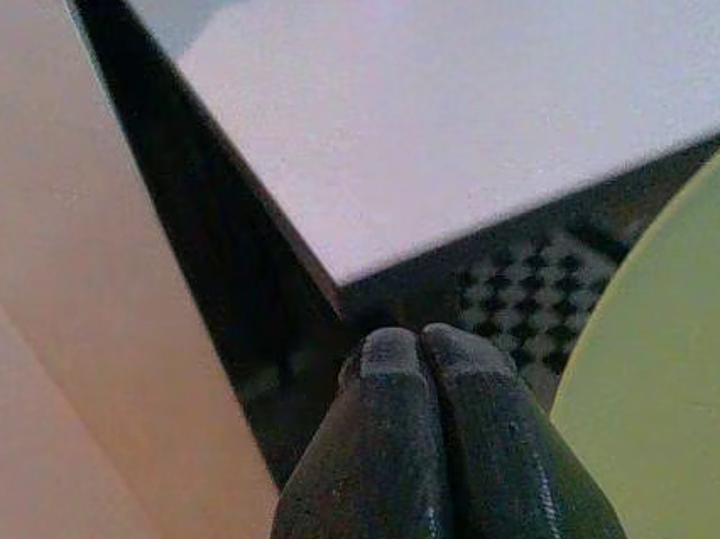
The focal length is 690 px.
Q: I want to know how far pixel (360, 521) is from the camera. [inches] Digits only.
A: 2.4
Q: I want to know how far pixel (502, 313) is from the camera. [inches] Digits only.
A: 36.8
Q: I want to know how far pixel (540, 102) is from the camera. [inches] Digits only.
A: 12.4
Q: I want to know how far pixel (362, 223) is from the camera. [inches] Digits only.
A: 10.4
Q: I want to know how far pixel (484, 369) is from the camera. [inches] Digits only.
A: 3.1
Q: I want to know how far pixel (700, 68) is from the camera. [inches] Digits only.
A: 12.6
